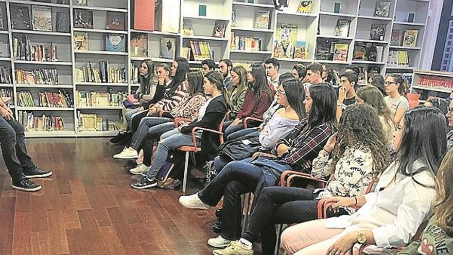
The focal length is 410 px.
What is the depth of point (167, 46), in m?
6.273
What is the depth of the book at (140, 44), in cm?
607.0
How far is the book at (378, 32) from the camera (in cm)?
718.0
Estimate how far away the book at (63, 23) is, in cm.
566.8
